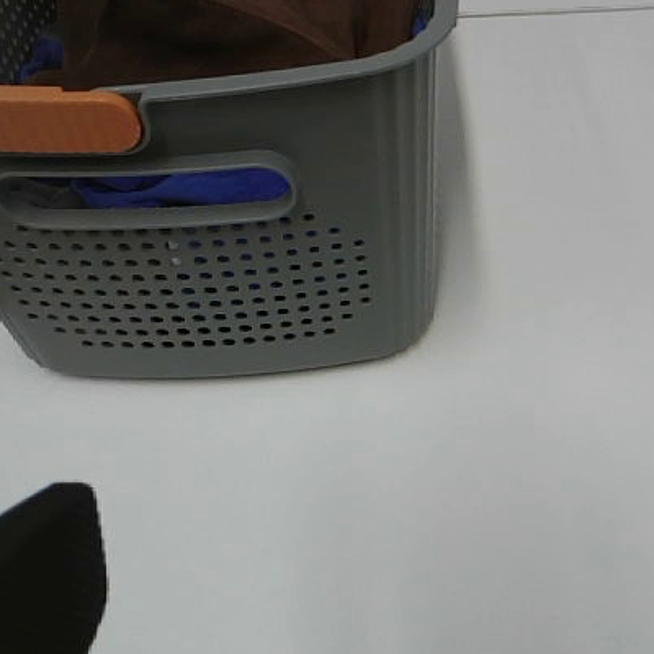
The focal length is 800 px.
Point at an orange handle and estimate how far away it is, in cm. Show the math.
Pixel: (23, 121)
Opposite edges: (24, 152), (26, 85)
Span in pixels = √((26 - 24)² + (152 - 85)²) = 67 px
True span ≈ 2.5 cm
Distance from the camera = focal length × true span / span in pixels = 800 × 2.5 / 67 = 29.9 cm
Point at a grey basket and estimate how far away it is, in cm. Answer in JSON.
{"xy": [216, 278], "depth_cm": 37.5}
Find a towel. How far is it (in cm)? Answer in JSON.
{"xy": [216, 26], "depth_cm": 46.0}
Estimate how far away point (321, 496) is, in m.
0.399
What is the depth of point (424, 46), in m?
0.303
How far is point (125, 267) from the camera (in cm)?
36.7
